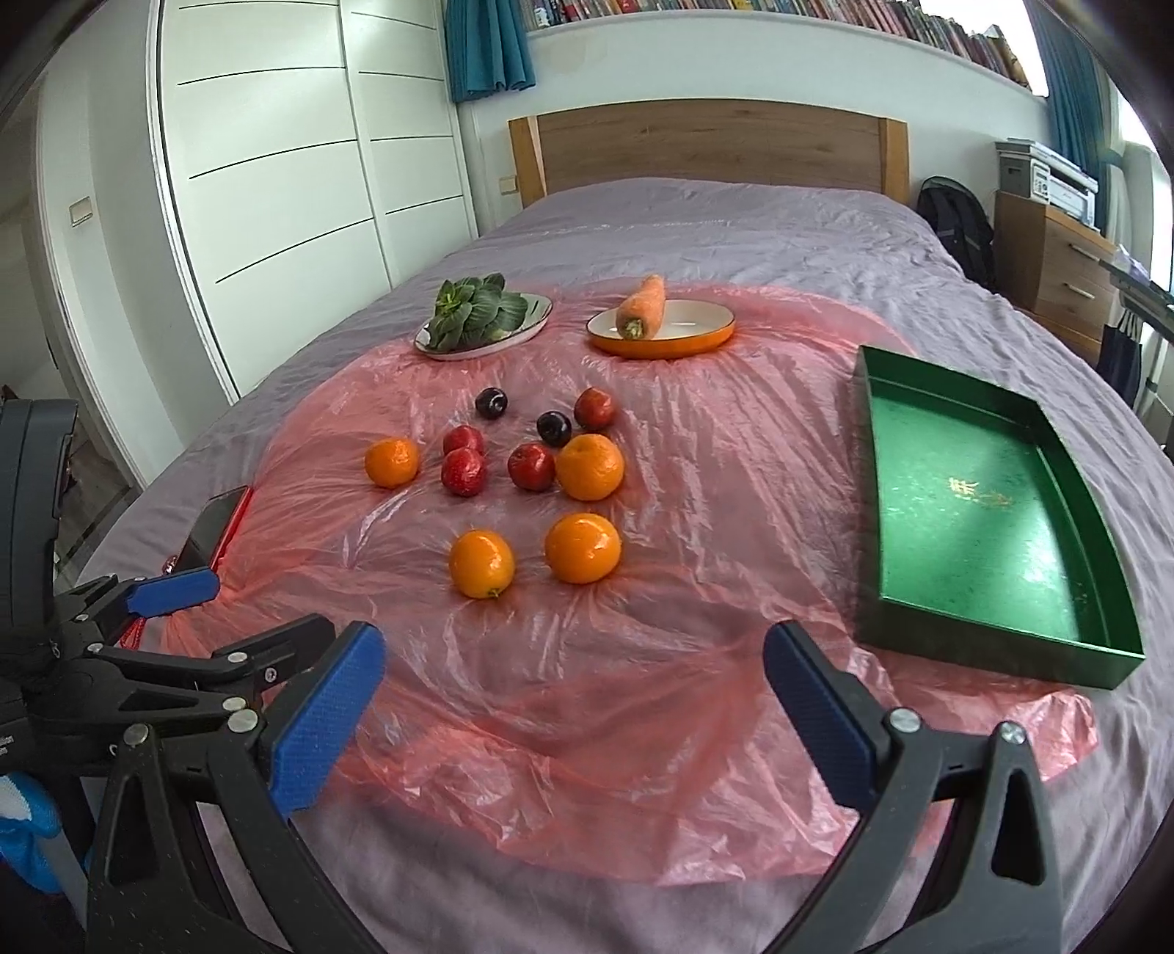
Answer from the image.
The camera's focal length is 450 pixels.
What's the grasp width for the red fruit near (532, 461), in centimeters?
3.2 cm
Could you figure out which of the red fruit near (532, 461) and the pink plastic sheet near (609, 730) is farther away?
My answer is the red fruit.
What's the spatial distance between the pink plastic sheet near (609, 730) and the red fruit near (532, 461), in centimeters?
Roughly 18.4 cm.
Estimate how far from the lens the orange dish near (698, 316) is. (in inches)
It's roughly 20.2 in from the lens.
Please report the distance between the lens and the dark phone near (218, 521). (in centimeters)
About 35.0 cm.
